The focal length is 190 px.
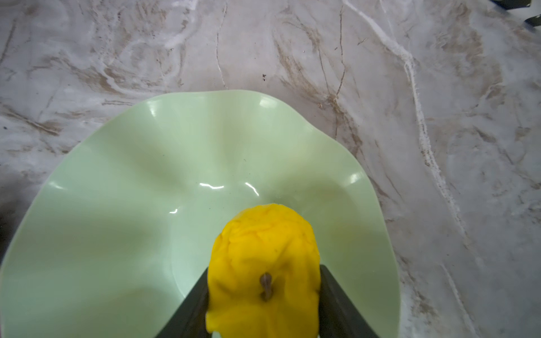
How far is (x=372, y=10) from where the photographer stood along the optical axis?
21.2 centimetres

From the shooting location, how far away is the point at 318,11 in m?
0.208

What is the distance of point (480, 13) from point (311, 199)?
29.5 centimetres

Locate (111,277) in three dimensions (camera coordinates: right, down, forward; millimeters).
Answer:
(-111, 74, 135)

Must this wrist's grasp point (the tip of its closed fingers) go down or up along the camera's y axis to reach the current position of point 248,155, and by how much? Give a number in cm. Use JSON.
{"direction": "up", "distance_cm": 5.8}

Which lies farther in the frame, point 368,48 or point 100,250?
point 368,48

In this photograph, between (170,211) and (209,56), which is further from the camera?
(209,56)

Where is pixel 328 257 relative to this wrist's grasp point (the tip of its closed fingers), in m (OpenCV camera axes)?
(0.046, 0.012, 0.045)

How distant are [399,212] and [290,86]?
0.158m

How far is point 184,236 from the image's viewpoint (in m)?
0.165

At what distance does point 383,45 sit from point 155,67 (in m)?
0.241

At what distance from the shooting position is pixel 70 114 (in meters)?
0.179

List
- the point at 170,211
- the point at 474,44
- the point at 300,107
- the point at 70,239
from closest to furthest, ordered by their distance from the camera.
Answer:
1. the point at 70,239
2. the point at 170,211
3. the point at 300,107
4. the point at 474,44

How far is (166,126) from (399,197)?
21.0cm

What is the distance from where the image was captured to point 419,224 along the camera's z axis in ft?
0.593

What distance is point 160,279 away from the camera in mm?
158

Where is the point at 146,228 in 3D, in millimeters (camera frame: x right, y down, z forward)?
(-98, 47, 154)

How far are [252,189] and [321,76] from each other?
0.432ft

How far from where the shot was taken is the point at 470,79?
8.10 inches

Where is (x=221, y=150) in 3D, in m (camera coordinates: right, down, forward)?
(-0.034, -0.011, 0.142)

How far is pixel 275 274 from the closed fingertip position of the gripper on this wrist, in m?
0.020

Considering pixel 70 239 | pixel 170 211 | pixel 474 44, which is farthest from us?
pixel 474 44

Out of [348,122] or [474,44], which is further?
[474,44]

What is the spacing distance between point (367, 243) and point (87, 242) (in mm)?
183

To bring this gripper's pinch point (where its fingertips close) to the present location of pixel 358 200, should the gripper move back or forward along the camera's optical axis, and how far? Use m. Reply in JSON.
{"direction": "forward", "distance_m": 0.028}

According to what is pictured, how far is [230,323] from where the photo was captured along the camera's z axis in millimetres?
68

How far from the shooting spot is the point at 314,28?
8.08 inches
